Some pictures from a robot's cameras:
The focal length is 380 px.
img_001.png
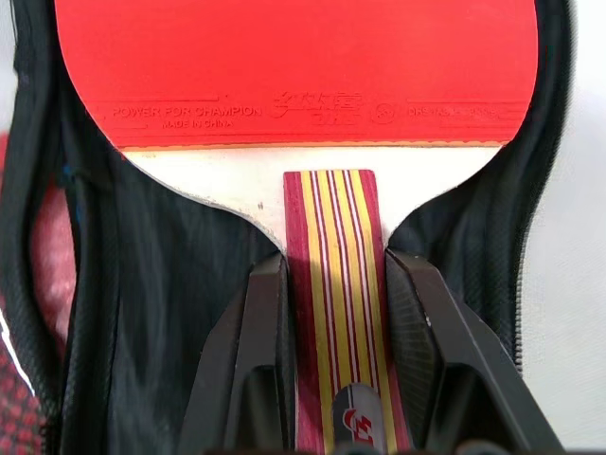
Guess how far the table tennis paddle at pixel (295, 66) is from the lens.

~10.7 cm

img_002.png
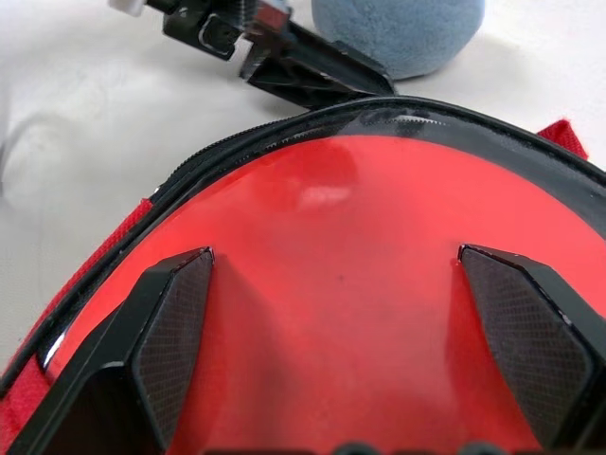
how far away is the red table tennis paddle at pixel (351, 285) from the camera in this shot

~10.5 cm

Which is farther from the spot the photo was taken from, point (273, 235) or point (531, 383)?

point (273, 235)

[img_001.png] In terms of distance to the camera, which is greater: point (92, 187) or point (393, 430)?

point (92, 187)

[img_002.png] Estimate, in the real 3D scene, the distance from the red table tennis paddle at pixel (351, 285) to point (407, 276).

~1.6 cm

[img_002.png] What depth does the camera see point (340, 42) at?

~15.4 cm

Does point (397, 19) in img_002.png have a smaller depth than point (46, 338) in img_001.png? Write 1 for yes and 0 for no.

0

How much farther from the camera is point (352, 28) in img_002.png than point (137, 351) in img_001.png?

5.9 cm

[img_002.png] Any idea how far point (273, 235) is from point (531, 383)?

~7.2 cm

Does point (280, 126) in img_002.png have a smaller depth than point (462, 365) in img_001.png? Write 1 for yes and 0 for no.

0

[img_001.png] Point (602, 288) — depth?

~11.9 cm

